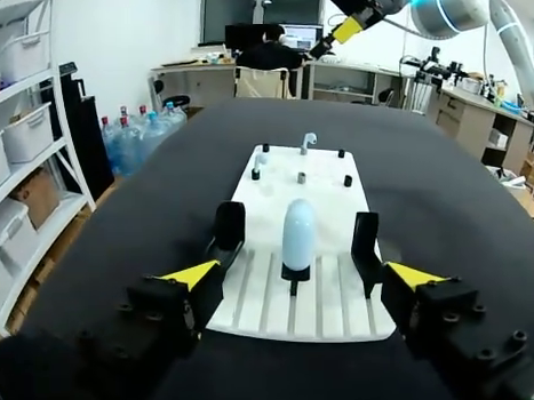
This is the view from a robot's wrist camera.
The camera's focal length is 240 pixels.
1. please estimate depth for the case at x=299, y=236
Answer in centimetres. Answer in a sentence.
From the lens, the case at x=299, y=236 is about 16.8cm away.
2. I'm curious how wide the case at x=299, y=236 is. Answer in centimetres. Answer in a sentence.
The breadth of the case at x=299, y=236 is about 2.3cm.
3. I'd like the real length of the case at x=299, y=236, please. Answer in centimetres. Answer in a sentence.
The overall length of the case at x=299, y=236 works out to 5.4cm.
